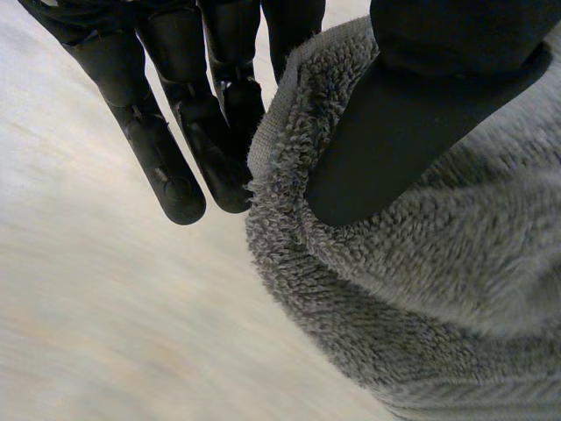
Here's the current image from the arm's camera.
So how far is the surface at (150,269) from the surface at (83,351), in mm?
about 146 millimetres

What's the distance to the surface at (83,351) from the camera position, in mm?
about 499 millimetres

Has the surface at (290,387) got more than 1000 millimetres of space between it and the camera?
no

